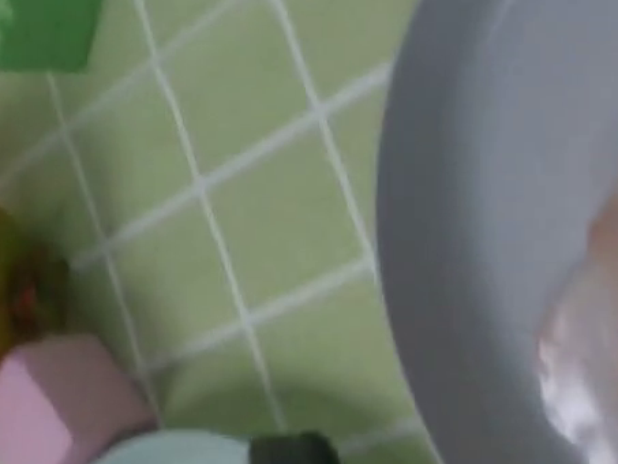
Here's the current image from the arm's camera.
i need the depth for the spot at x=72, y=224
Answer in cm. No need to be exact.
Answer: 39 cm
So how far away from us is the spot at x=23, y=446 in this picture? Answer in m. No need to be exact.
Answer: 0.36 m
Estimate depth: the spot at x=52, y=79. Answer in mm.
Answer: 393 mm
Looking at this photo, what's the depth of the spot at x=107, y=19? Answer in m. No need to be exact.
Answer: 0.37 m
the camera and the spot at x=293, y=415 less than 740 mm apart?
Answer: yes
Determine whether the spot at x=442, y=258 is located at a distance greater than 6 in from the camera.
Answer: yes
